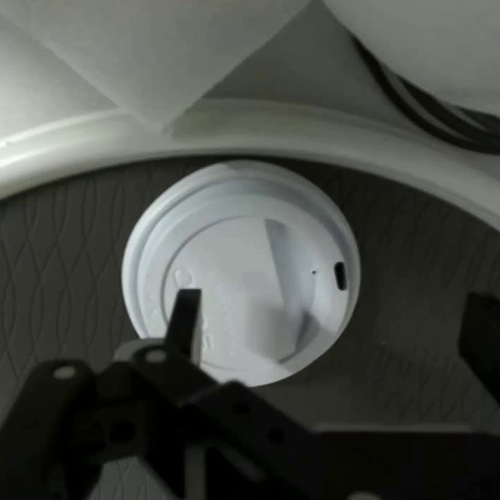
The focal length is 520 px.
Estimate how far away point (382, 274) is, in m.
0.210
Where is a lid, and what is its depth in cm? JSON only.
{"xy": [231, 283], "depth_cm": 18.5}
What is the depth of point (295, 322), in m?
0.193
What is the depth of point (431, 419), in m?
0.236
